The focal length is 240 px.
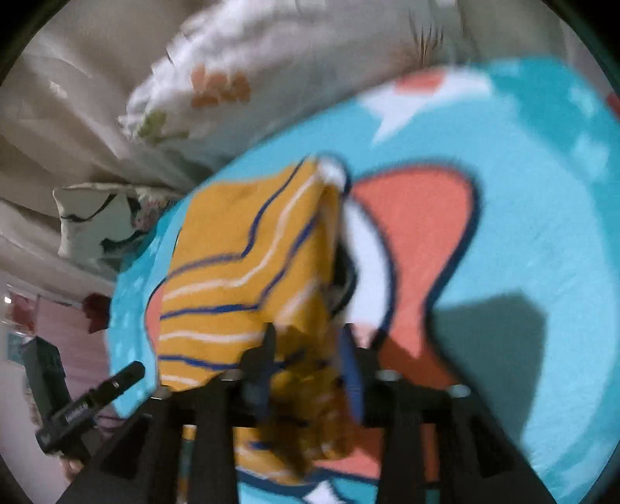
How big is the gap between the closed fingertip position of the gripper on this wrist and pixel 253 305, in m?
0.048

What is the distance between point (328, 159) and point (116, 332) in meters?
0.711

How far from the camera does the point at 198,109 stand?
0.765 ft

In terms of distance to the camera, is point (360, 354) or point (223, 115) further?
point (223, 115)

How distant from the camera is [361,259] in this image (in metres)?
0.178

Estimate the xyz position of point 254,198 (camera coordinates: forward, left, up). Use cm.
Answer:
(18.7, 4.2, 5.5)

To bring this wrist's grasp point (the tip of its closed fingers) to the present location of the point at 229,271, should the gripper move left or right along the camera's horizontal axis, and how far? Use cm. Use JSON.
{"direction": "left", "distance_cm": 6.1}

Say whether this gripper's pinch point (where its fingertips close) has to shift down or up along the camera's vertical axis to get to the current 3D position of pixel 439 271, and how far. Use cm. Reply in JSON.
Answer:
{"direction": "up", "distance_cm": 3.3}

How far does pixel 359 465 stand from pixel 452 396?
118 millimetres

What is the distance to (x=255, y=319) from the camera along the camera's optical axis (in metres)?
0.151

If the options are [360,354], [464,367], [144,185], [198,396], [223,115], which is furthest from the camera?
[144,185]

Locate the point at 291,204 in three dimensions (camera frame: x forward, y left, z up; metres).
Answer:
(0.171, 0.011, 0.045)

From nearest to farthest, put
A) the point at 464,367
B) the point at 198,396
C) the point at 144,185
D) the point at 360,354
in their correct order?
the point at 198,396 < the point at 360,354 < the point at 464,367 < the point at 144,185

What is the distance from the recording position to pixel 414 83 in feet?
0.616

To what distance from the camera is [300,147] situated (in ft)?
0.857

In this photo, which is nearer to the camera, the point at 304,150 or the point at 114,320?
the point at 304,150

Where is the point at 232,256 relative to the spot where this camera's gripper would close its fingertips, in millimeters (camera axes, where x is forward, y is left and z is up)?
(47, 58, 44)

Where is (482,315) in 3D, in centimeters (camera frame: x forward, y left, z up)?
(11.6, -10.9, -3.0)

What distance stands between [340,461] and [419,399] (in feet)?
0.403

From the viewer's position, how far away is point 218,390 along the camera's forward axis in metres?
0.070

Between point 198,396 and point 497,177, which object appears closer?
point 198,396

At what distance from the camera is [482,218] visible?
0.423 feet

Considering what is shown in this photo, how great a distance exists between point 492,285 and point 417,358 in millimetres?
68

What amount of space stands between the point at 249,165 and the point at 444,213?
10.42 inches

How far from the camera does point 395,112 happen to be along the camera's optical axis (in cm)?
19.4

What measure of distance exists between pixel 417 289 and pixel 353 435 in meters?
0.113

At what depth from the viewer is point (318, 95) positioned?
0.235 meters
